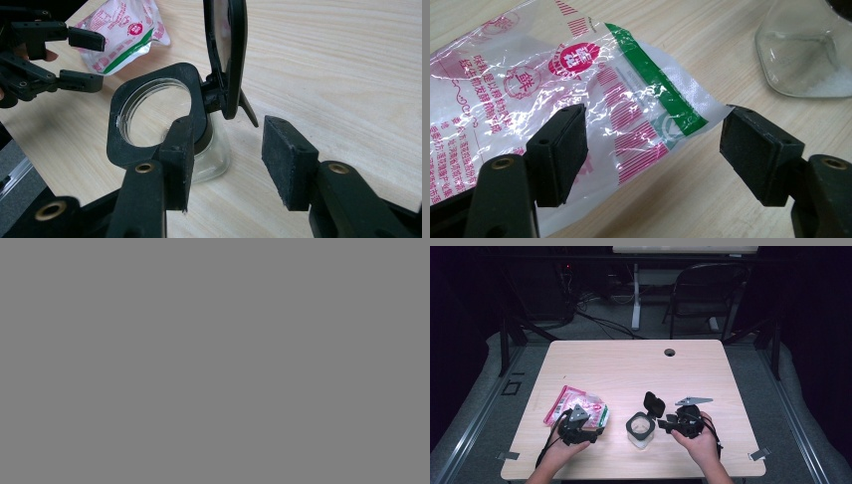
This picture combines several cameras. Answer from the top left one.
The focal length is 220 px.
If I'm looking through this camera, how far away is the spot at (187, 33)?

Maybe 0.311 meters.

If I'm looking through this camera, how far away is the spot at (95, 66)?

Maybe 0.264 meters.

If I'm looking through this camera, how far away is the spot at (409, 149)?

Maybe 0.170 meters.

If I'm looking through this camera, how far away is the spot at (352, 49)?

Maybe 0.225 meters.

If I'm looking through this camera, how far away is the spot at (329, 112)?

Maybe 0.201 meters.

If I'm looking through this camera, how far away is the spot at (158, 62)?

Maybe 0.300 meters.

